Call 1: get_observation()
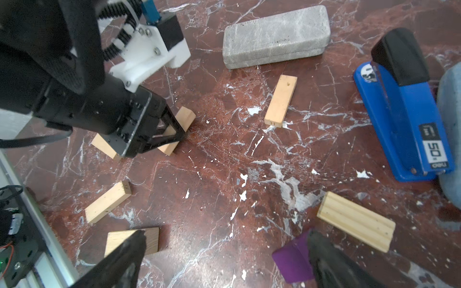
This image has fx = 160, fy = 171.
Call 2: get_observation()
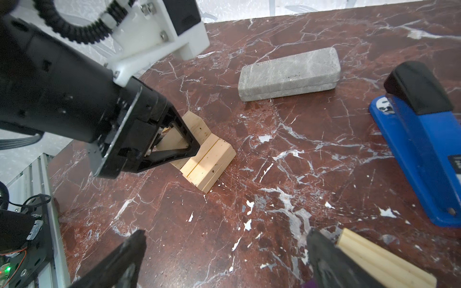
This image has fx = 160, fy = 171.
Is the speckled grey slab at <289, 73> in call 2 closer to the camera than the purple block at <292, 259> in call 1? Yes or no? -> no
